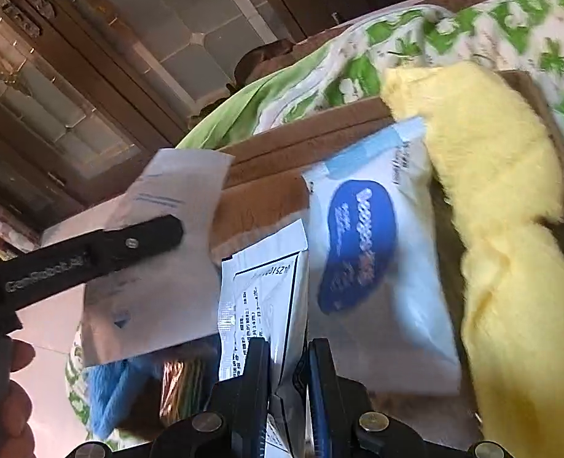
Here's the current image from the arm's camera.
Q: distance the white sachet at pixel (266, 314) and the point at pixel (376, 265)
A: 5.6 cm
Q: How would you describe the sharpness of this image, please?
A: Somewhat soft and blurry
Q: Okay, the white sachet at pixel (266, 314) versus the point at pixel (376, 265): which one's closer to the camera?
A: the white sachet
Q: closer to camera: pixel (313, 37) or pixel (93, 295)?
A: pixel (93, 295)
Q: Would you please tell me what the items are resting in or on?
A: They are in an open cardboard box, with green and white patterned fabric around it.
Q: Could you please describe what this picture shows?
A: A black gripper holds a small white printed packet above a cardboard box containing other packets and a fluffy yellow cloth.
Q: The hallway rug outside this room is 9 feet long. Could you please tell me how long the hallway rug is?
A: 9 feet
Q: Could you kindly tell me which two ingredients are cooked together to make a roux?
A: Flour and fat
